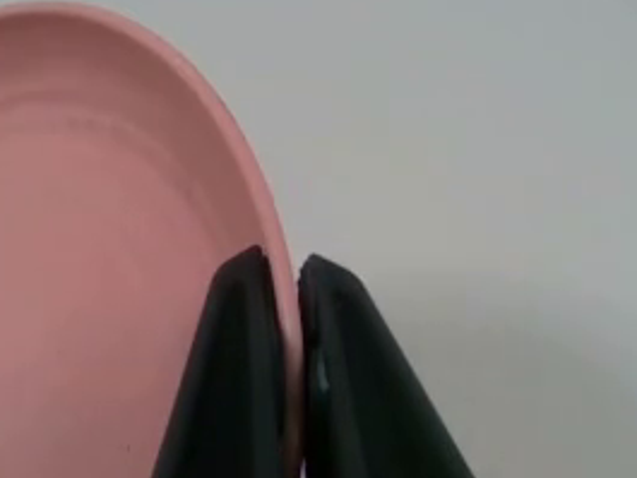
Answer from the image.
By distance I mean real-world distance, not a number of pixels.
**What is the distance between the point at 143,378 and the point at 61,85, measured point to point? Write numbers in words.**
Six centimetres.

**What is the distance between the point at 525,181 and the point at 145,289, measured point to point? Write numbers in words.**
Twenty centimetres.

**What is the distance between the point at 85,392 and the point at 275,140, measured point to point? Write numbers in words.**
Twenty-two centimetres.

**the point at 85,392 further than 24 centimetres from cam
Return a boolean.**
False

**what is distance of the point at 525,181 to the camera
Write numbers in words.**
Thirty-one centimetres.

